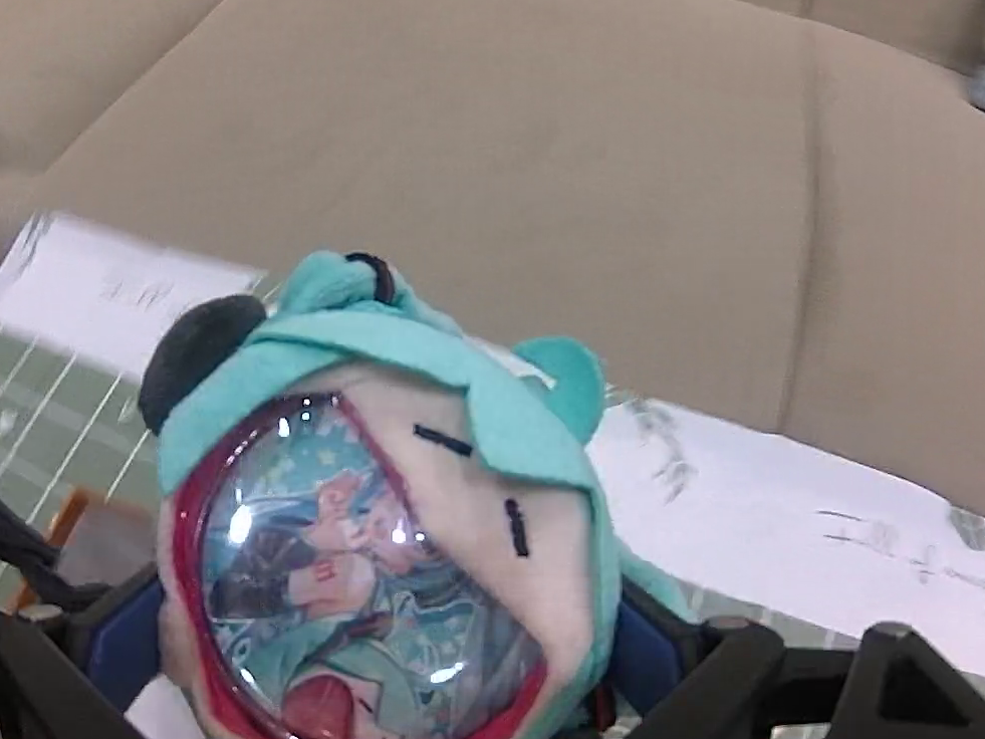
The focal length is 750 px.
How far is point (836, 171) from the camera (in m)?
0.590
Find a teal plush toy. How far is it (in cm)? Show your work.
Pixel: (389, 552)
Endpoints: (159, 524), (601, 488)
Span in pixels = √((601 - 159)² + (524 - 488)²) = 443 px
Real span ≈ 7.3 cm
Distance from the camera = focal length × real span / span in pixels = 750 × 7.3 / 443 = 12.4 cm
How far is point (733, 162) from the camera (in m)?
0.605
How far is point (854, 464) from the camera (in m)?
0.465
